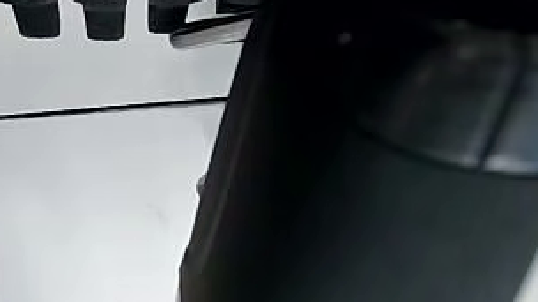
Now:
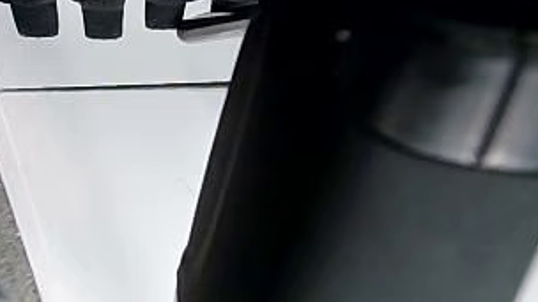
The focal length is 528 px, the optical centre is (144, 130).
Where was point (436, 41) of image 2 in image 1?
on the gripper
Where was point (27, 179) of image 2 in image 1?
out of view
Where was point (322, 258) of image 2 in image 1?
on the gripper
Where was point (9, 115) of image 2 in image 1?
out of view
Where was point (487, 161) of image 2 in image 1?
on the gripper
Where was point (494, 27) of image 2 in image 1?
on the gripper
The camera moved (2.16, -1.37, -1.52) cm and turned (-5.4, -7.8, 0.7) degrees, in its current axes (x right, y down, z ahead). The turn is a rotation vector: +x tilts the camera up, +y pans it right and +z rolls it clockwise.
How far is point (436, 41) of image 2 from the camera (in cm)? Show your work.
Same point in image 1: it moves with the camera, so can't triangulate
Depth by eye ≈ 4.0 cm
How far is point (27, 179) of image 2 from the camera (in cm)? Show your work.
Same point in image 1: out of view, so can't triangulate
Depth by eye ≈ 57.1 cm
